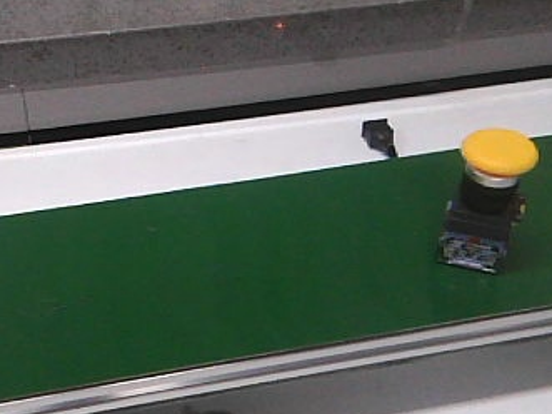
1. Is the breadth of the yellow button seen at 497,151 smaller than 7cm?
Yes
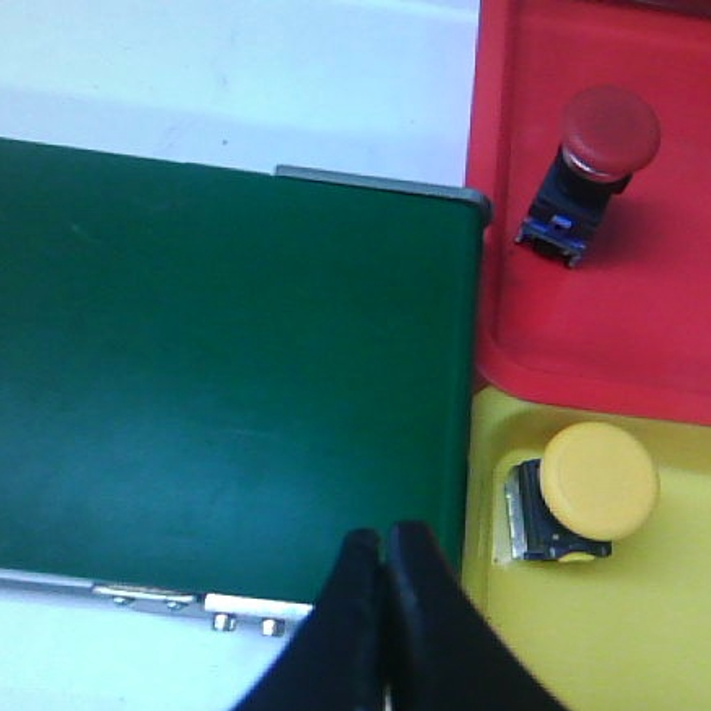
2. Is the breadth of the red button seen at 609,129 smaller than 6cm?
Yes
